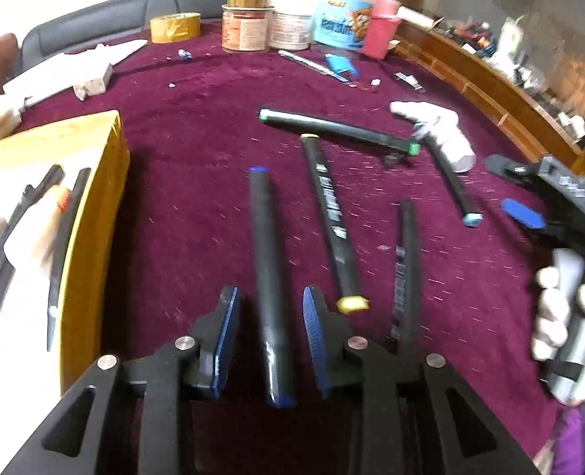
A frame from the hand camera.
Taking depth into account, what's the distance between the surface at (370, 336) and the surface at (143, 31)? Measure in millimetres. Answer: My estimate is 736 mm.
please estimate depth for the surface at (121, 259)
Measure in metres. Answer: Approximately 0.135 m.
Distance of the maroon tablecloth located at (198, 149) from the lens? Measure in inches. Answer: Around 7.8 in.
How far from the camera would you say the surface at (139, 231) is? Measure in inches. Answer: It's 5.8 in away.
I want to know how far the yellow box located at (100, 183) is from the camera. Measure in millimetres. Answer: Depth: 120 mm.
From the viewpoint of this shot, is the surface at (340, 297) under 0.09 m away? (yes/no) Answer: no
